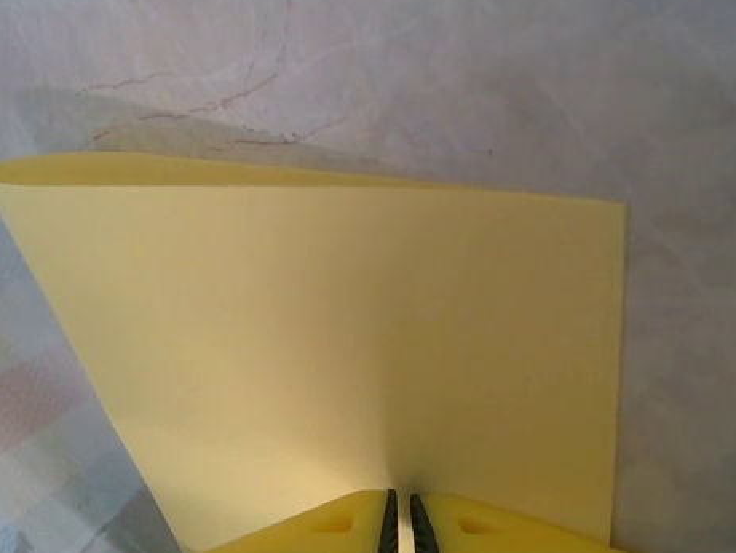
the spot at [436, 293] observed depth: 6.8 cm
the spot at [586, 416] distance from lens: 6.5 cm
the spot at [530, 384] to the spot at [436, 293] straight line: 1.4 cm
viewer distance to the spot at [557, 459]: 7.0 cm
the spot at [530, 384] depth estimate: 6.7 cm
the spot at [551, 42] distance to camera: 5.0 cm
depth to the spot at [459, 146]: 6.0 cm
